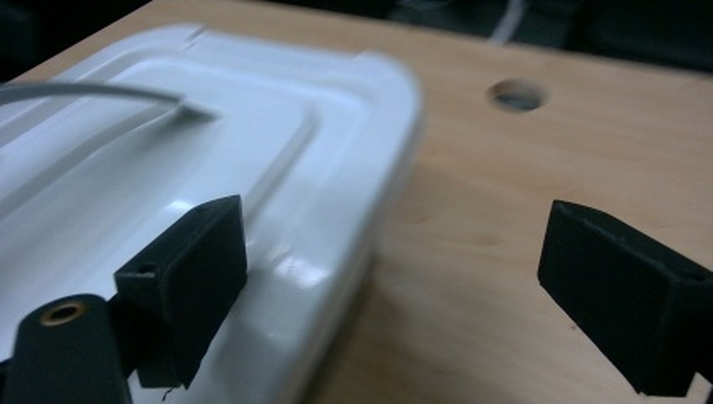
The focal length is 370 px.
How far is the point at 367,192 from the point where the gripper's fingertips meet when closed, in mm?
12

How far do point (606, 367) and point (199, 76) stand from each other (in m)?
0.255

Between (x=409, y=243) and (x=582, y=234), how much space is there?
0.175 meters

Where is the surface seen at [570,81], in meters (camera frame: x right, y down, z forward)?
(0.204, -0.114, 0.345)

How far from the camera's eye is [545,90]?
1.117ft

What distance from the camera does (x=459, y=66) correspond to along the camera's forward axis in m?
0.376

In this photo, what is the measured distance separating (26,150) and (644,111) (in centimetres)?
41.7

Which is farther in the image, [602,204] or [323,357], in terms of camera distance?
[602,204]

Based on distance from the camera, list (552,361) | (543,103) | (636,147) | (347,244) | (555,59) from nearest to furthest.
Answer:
1. (347,244)
2. (552,361)
3. (636,147)
4. (543,103)
5. (555,59)

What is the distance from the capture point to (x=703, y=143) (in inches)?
11.14

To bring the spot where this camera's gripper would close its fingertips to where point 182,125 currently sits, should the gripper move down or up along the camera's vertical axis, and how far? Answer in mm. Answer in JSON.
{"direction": "up", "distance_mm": 40}

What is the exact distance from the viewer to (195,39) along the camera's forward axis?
0.183m

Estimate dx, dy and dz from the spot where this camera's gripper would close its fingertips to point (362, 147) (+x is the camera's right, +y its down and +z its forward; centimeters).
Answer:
(-0.7, -2.6, 1.6)

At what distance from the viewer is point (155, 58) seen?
0.595ft

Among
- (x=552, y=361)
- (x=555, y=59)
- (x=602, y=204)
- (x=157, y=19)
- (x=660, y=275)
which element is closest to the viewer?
(x=660, y=275)

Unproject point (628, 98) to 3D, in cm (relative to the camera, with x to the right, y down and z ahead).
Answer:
(24.3, -9.2, 32.4)

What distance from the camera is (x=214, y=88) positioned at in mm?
165

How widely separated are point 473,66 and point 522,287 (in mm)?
243

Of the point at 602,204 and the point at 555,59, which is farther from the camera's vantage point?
the point at 555,59

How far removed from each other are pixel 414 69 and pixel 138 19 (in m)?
0.417

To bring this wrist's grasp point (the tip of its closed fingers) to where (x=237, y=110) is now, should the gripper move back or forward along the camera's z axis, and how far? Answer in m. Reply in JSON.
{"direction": "forward", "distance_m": 0.044}

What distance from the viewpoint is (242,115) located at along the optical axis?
0.154 meters

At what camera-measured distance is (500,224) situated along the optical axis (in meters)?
0.254

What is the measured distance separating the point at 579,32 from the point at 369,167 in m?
0.893

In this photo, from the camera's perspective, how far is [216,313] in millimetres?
77

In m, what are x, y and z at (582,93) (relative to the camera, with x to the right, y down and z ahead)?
(0.208, -0.099, 0.333)

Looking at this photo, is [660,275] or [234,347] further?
[234,347]
